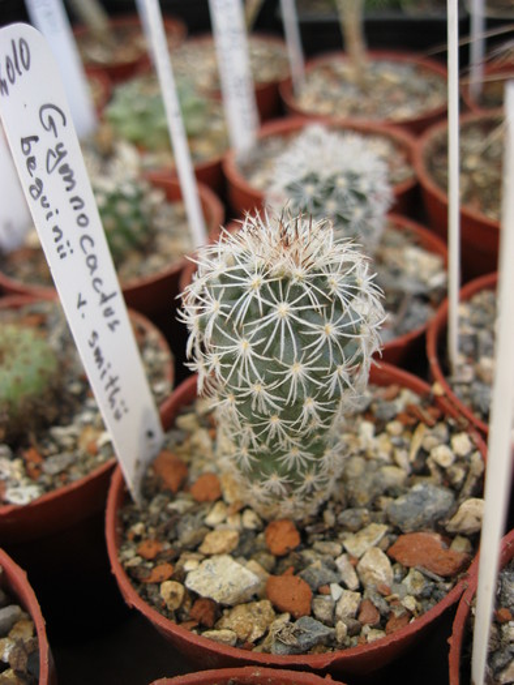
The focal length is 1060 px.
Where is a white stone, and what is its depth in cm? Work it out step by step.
Pixel: (223, 581)
Opposite edges: (187, 576), (258, 586)
Size in pixels = √((258 − 187)² + (586 − 576)²) = 72 px
True size ≈ 1.2 cm
Distance from the camera = focal length × true size / size in pixels = 1060 × 1.2 / 72 = 17.7 cm
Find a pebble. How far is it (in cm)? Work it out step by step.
Pixel: (428, 553)
Opposite edges: (393, 544), (466, 564)
Size in pixels = √((466 − 393)² + (564 − 544)²) = 76 px
True size ≈ 1.3 cm
Distance from the camera = focal length × true size / size in pixels = 1060 × 1.3 / 76 = 18.1 cm
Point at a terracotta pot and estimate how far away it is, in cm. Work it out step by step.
Pixel: (241, 656)
Opposite edges: (108, 547), (445, 609)
Size in pixels = √((445 − 108)² + (609 − 547)²) = 343 px
True size ≈ 5.4 cm
Distance from the camera = focal length × true size / size in pixels = 1060 × 5.4 / 343 = 16.7 cm
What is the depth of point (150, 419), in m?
0.201
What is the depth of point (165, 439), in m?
0.208
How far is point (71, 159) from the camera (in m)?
0.167
